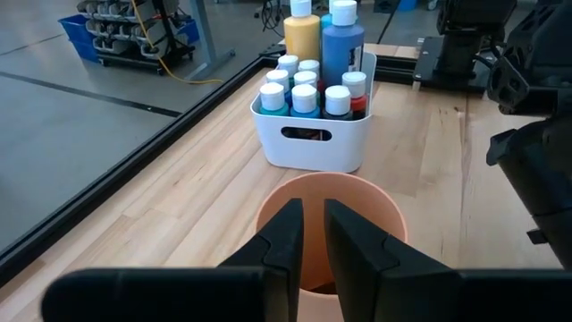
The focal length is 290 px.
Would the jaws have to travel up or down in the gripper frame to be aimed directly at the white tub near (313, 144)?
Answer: down
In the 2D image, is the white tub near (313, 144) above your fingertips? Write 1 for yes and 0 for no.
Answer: 1
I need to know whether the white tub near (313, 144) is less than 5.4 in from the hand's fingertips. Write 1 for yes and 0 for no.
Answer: 0
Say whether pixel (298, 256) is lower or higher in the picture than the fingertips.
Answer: lower
